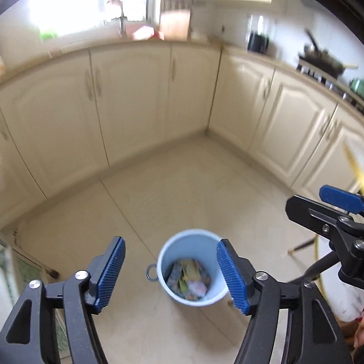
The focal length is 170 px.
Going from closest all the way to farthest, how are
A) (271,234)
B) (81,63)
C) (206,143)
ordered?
(81,63), (271,234), (206,143)

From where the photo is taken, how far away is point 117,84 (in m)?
0.73

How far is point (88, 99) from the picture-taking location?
685 mm

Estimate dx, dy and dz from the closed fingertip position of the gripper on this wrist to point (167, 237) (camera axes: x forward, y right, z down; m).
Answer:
(0.740, -0.064, 0.237)

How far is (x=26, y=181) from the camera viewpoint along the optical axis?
672 mm

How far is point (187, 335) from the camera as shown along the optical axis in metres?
0.54

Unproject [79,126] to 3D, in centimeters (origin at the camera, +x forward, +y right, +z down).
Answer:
(74.5, -50.1, -28.4)

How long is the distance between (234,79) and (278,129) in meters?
0.47

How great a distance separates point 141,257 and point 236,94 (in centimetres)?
122.7

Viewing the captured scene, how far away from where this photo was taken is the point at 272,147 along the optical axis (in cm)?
113.1

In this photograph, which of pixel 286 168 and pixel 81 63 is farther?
pixel 286 168

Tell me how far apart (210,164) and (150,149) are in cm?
43.5

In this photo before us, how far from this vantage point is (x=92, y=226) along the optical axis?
0.85 meters

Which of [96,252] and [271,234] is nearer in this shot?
[96,252]

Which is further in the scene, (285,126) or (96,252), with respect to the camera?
(285,126)

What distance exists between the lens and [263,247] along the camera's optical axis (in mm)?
862

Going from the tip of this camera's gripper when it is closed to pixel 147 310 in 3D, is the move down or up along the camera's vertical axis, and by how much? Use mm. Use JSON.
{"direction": "down", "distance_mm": 501}

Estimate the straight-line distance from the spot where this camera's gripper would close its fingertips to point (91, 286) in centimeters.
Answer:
7.3

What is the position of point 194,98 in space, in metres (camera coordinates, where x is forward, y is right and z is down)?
(1.136, 0.092, -0.581)

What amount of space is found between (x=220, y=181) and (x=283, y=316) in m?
0.92

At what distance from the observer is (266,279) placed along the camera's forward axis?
7.1 centimetres

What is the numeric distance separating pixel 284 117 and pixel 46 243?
63.13 inches

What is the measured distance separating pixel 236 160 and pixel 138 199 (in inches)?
31.65

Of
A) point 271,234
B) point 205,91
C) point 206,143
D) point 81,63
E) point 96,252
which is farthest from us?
point 206,143

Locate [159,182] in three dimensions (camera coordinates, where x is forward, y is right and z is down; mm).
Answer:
(1113, -141, 2)

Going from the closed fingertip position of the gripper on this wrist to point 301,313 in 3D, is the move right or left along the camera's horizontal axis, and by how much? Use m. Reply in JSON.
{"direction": "right", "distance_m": 0.062}

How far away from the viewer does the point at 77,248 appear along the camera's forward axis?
2.458ft
